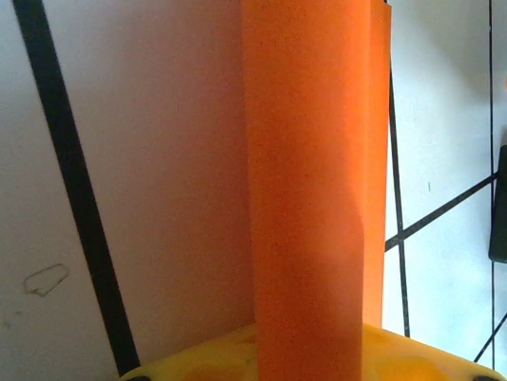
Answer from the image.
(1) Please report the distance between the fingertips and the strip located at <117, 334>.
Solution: About 44 millimeters straight-line.
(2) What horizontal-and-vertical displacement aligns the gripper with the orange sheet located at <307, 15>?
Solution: I'd say 1 millimeter to the left and 72 millimeters up.
